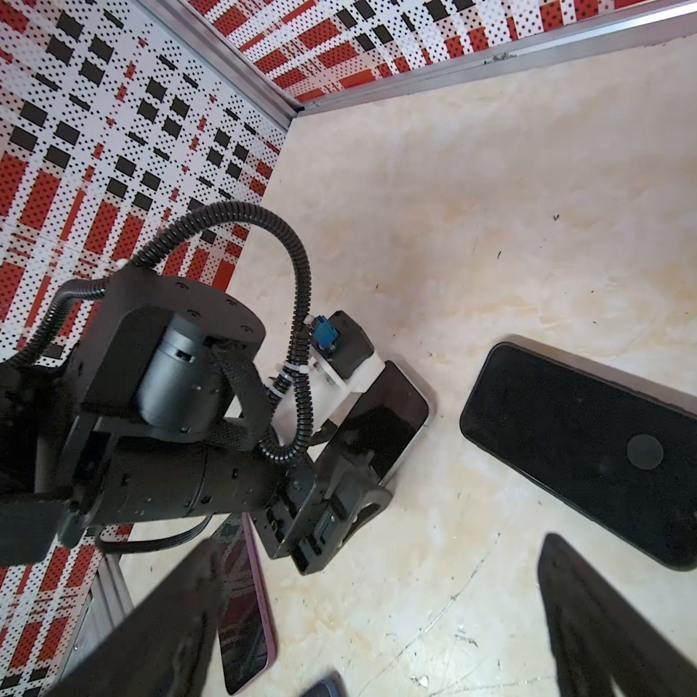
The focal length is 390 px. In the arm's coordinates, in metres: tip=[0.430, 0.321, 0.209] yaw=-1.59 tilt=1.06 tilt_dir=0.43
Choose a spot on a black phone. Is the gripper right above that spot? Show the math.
Black phone: pixel (601, 453)
Going straight down, the gripper lands at: (572, 544)
Offset right in the picture ≈ 0.028 m
Offset up in the picture ≈ 0.046 m
Picture right, in the arm's axes = (cos(yaw), sin(yaw)) = (cos(-1.59), sin(-1.59)) = (-0.019, -1.000)
Picture up, in the arm's axes = (-sin(yaw), cos(yaw)) = (1.000, -0.019)
Move = offset right × picture right + offset up × picture up = 0.028 × (-0.019, -1.000) + 0.046 × (1.000, -0.019) = (0.045, -0.029) m
Target = tip + move = (0.430, 0.321) + (0.045, -0.029) = (0.475, 0.292) m
Distance to move = √(0.045² + (-0.029)²) = 0.054 m
Lined up (within 0.02 m)? 0.054 ≥ 0.02, so no
